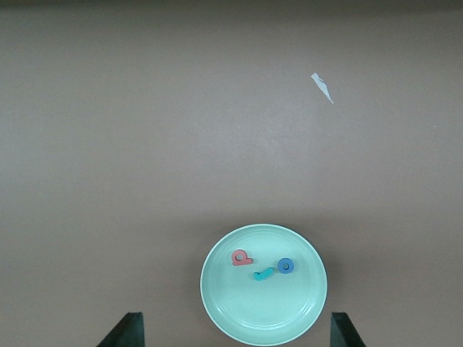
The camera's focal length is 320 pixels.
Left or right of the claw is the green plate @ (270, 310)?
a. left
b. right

b.

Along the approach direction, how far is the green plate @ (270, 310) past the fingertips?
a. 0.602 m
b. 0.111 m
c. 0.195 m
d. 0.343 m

d.

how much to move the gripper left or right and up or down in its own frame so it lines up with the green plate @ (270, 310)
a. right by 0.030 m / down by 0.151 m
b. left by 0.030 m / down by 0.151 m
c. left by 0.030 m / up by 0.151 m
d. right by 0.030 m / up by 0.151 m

a.

